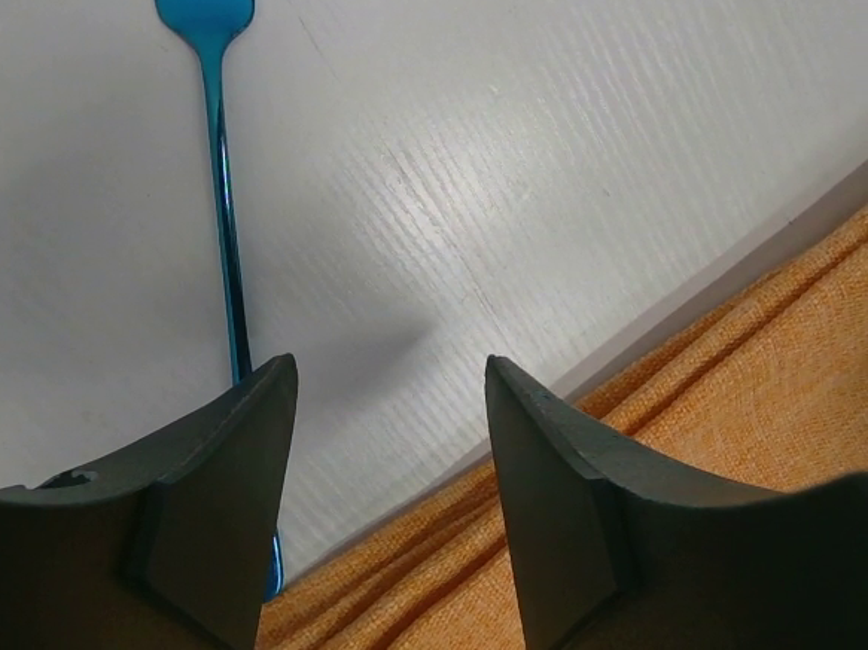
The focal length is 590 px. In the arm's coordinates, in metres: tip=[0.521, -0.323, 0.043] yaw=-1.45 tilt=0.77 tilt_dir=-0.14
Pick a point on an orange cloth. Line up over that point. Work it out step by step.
Orange cloth: pixel (754, 396)
Where the gripper would land: (371, 349)
Error right in the image ≈ 0.123 m
Error up in the image ≈ -0.019 m
Image right, in the arm's axes = (cos(yaw), sin(yaw)) = (cos(-1.45), sin(-1.45)) = (0.121, -0.993)
Image up, in the arm's axes = (-sin(yaw), cos(yaw)) = (0.993, 0.121)
Move = error right × image right + error up × image up = 0.123 × (0.121, -0.993) + (-0.019) × (0.993, 0.121) = (-0.004, -0.124) m
Goal = tip + move = (0.521, -0.323) + (-0.004, -0.124) = (0.517, -0.447) m
Length of the move = √((-0.004)² + (-0.124)²) = 0.124 m
Lined up before moving (within 0.02 m)? 0.124 ≥ 0.02, so no
